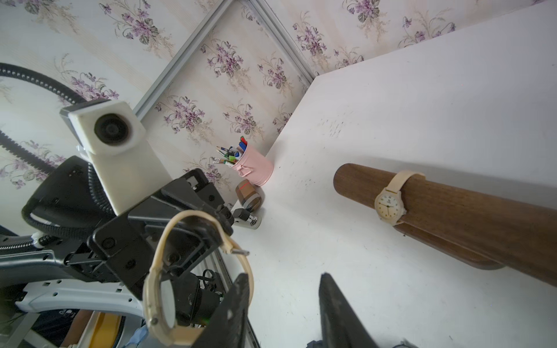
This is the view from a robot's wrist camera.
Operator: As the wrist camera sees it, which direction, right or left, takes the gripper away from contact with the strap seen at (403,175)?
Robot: left
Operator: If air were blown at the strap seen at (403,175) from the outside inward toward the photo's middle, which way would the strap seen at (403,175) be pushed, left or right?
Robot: left
